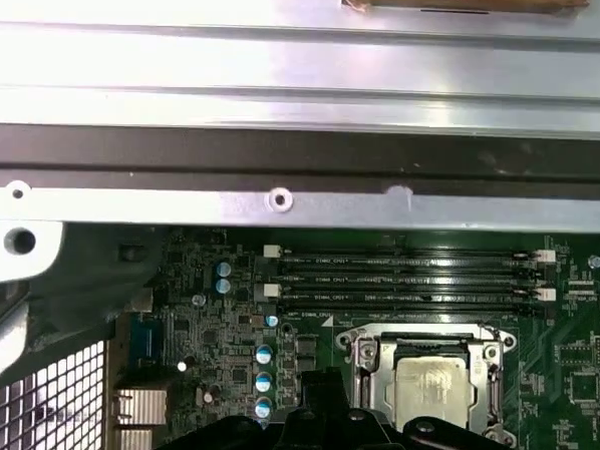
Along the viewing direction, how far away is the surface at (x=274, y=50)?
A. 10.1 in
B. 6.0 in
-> A
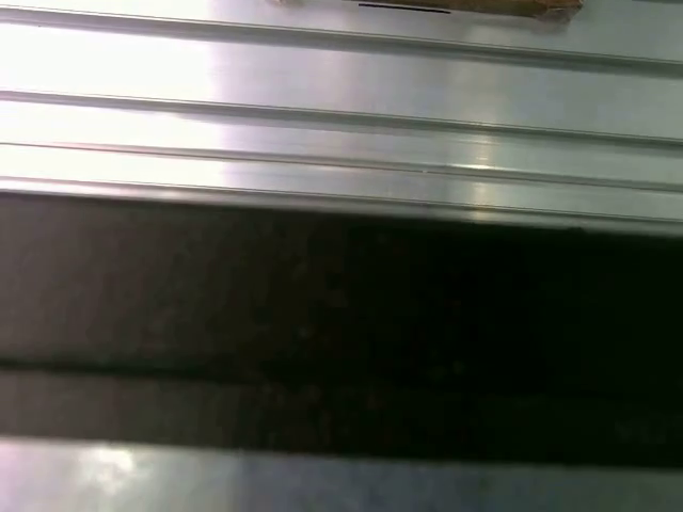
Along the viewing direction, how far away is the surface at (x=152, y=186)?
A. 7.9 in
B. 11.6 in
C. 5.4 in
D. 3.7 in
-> A
